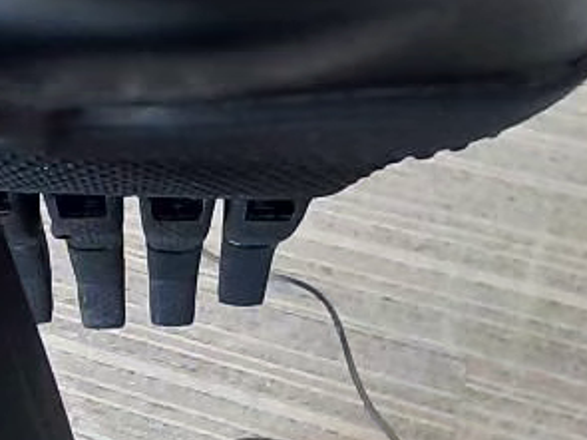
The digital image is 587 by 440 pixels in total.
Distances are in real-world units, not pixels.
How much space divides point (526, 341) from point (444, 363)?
0.081 m

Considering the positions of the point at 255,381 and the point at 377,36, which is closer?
the point at 377,36

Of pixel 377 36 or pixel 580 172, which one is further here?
pixel 580 172

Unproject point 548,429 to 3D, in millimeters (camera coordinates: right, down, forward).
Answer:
(239, 203, 633)

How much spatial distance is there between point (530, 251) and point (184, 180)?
64.1 centimetres

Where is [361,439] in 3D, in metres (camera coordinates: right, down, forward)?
(0.065, 0.217, 0.608)

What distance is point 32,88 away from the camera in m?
0.059

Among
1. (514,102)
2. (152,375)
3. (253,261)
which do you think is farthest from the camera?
(152,375)

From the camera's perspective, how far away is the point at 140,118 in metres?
0.067

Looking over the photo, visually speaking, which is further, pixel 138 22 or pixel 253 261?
pixel 253 261

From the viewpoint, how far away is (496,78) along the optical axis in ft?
0.251

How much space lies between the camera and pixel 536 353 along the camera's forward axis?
0.651 m

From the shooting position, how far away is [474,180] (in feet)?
2.288

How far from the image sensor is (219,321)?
0.627 m

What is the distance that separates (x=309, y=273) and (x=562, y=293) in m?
0.246

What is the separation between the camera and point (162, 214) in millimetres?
133

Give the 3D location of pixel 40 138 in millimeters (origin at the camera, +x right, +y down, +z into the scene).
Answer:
(-29, -10, 67)

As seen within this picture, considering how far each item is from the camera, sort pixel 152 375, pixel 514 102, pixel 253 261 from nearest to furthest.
1. pixel 514 102
2. pixel 253 261
3. pixel 152 375

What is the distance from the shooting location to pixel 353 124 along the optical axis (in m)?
0.075

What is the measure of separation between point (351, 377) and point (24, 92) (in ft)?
1.955

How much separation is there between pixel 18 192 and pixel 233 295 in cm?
9.5

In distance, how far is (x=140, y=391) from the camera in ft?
1.980

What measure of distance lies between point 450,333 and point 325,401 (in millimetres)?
144
